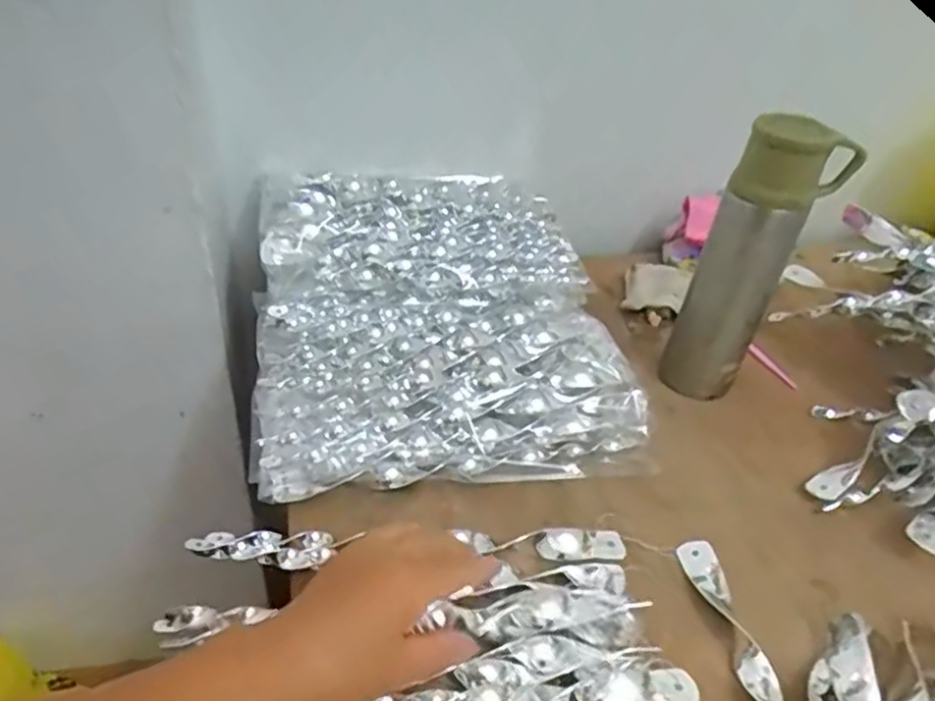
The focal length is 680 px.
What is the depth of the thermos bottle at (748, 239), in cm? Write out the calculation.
Edge pixels: (822, 122), (664, 383)
Actual size ≈ 26.4 cm
Size in pixels = √((822 - 664)² + (383 - 122)²) = 305 px
Distance from the camera = focal length × actual size / size in pixels = 680 × 26.4 / 305 = 58.9 cm
